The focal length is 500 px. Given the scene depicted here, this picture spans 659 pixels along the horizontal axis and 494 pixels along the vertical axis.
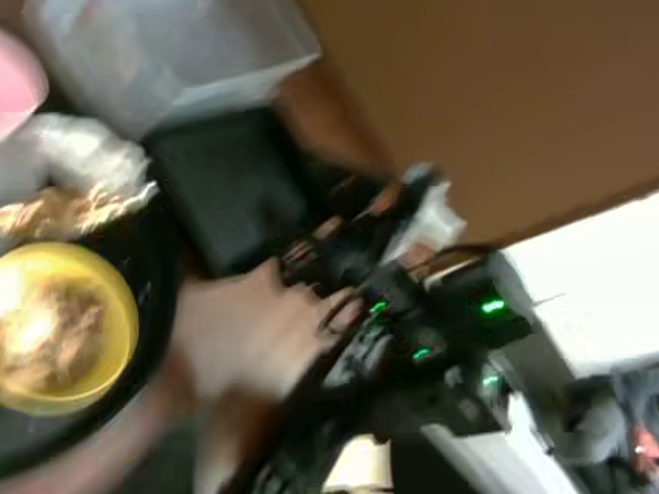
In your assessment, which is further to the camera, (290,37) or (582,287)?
(582,287)

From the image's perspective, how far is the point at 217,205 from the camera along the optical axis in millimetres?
583

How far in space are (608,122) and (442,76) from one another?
26.6 cm

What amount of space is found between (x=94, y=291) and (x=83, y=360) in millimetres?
56

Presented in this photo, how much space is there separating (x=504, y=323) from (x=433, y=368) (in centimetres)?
8.1

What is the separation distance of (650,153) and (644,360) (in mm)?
1848

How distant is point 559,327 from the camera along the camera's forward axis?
7.864ft

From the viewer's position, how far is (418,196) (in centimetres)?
38.7

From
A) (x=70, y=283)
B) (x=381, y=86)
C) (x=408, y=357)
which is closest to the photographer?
(x=70, y=283)

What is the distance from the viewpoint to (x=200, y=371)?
491 mm

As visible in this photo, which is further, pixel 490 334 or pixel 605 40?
pixel 605 40

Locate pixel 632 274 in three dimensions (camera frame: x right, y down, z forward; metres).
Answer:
(1.250, 0.114, 2.147)

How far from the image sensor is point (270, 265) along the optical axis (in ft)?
2.024

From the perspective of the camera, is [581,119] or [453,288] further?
[581,119]

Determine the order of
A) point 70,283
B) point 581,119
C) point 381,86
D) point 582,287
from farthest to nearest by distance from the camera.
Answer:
point 582,287 > point 381,86 > point 581,119 > point 70,283

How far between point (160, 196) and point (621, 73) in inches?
26.73

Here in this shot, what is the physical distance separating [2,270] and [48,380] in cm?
9.0

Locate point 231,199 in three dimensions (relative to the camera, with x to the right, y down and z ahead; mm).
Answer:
(-120, -58, 605)

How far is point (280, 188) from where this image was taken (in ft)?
2.258

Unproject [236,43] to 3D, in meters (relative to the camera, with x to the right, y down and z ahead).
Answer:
(-0.143, -0.310, 0.750)

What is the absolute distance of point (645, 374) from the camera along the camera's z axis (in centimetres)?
221.1

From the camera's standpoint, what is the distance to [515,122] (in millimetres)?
841

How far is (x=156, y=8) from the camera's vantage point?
2.128ft
